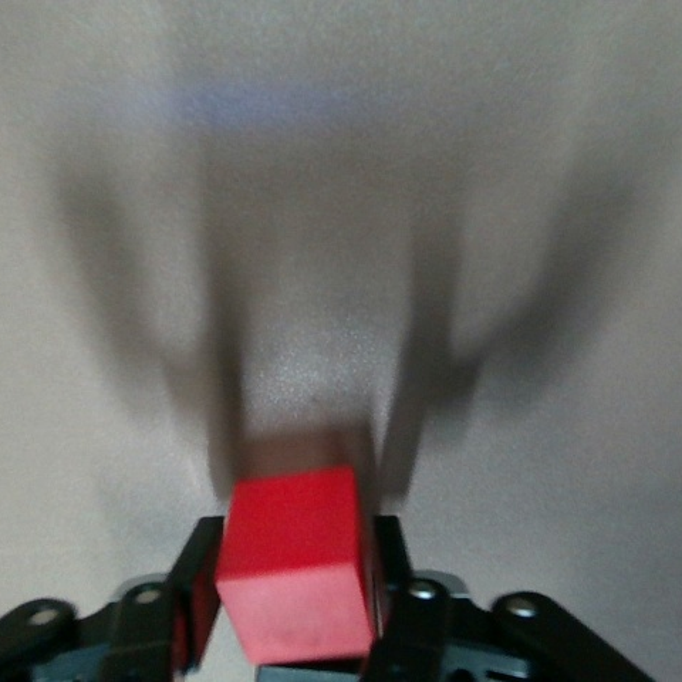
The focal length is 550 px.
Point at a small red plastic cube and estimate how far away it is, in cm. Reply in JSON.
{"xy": [291, 564], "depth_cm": 13.1}
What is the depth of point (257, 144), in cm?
11.5
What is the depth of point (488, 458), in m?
0.159
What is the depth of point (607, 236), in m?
0.125
